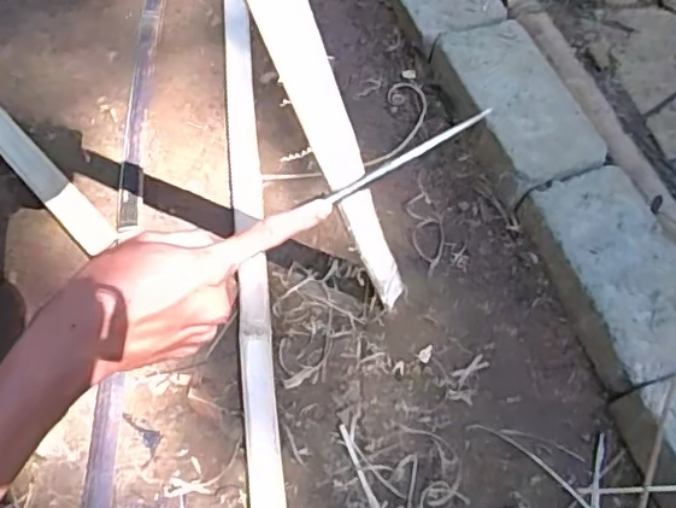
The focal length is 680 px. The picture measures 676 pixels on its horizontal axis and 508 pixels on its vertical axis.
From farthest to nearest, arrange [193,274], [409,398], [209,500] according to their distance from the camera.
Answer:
1. [409,398]
2. [209,500]
3. [193,274]

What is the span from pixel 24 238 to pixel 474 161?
0.492 metres

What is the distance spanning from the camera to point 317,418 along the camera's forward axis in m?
0.659

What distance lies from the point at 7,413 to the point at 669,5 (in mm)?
857

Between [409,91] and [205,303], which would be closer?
[205,303]

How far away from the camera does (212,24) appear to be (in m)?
0.833

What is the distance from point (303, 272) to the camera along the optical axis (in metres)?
0.709

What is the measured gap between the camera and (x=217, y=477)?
624mm

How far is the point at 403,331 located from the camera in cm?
70.0

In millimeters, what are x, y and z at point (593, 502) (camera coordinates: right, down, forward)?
(226, 221, 643)

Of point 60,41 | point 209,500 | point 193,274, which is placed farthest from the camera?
point 60,41

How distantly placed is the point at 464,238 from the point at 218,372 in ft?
0.979

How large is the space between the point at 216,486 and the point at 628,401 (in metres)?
0.389

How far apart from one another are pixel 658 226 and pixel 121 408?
1.804 ft

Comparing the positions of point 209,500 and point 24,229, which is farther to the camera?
point 24,229

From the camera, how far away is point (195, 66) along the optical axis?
801 millimetres

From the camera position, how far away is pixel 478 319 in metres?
0.712

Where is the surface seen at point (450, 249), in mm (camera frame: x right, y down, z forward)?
(119, -7, 746)

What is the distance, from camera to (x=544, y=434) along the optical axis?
2.199ft

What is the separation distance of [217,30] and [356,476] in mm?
547

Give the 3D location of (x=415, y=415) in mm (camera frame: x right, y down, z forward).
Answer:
(72, 154, 671)

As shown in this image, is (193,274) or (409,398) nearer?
(193,274)

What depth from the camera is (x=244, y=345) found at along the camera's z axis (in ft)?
2.147
